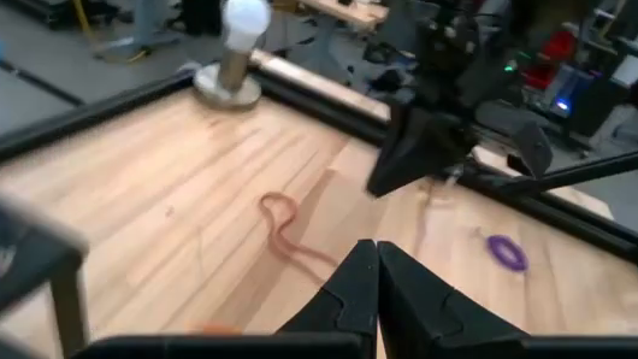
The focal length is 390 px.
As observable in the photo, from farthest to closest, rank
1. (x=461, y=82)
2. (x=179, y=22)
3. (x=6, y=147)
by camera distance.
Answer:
1. (x=179, y=22)
2. (x=6, y=147)
3. (x=461, y=82)

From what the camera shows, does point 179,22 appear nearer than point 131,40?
No

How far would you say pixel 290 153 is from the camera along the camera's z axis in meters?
0.532

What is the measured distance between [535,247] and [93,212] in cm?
52.4

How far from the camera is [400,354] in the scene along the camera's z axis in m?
0.076

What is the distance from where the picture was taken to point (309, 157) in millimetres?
540

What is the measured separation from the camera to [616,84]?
10.673 feet

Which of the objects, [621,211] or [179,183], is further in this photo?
[621,211]

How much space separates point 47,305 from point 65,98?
2.109 metres

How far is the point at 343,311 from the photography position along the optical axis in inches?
2.58

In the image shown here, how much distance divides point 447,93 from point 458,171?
0.328 m

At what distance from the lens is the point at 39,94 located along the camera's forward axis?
1988 mm

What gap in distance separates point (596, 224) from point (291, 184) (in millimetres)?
482

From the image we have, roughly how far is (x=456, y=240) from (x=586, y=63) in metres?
3.848

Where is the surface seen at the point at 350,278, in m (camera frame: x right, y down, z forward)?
(0.007, 0.020, 0.079)

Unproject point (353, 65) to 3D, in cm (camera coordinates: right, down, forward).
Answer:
(30.0, -97.9, 338.8)

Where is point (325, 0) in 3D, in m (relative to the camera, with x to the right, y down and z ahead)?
(0.032, -0.808, 1.791)

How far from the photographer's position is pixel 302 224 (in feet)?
1.389

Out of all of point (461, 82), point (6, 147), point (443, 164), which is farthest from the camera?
point (6, 147)

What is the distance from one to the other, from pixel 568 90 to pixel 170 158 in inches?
159.76

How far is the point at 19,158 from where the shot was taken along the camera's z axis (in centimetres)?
39.1

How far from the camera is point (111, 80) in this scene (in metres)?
2.301

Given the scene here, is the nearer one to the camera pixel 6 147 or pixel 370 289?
pixel 370 289
